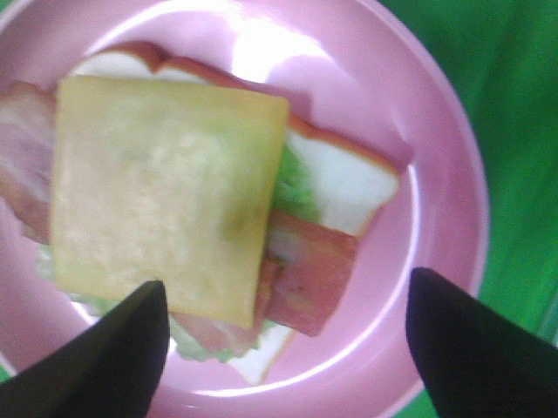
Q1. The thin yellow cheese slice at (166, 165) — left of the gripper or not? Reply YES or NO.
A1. YES.

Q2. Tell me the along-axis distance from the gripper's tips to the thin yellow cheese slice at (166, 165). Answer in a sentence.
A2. For the fingertips to be even with the thin yellow cheese slice at (166, 165), the arm must advance 0.05 meters.

